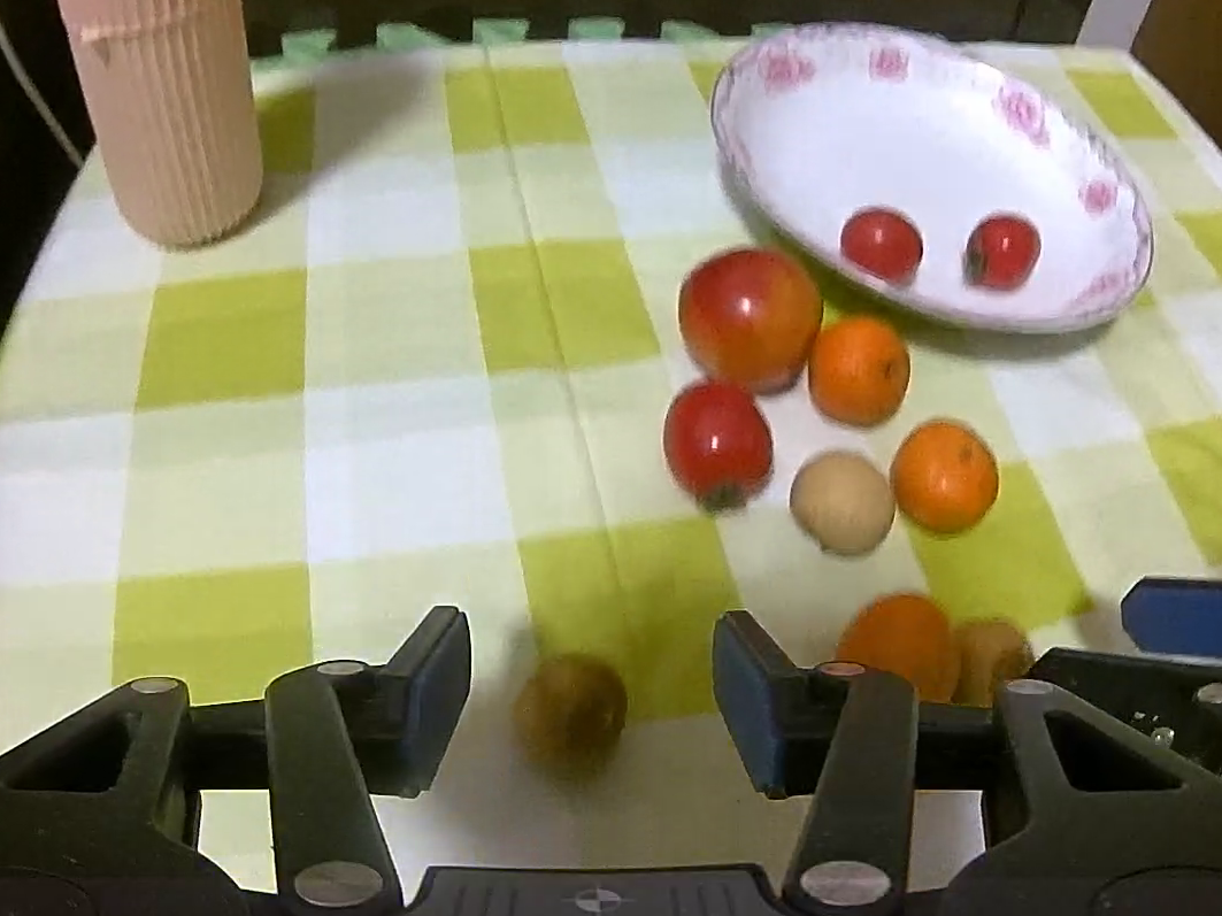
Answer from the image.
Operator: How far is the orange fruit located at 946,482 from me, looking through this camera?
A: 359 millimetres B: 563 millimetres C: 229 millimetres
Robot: C: 229 millimetres
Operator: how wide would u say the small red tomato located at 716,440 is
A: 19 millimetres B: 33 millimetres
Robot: B: 33 millimetres
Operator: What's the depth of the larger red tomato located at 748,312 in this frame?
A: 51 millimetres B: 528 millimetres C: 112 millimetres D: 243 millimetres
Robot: D: 243 millimetres
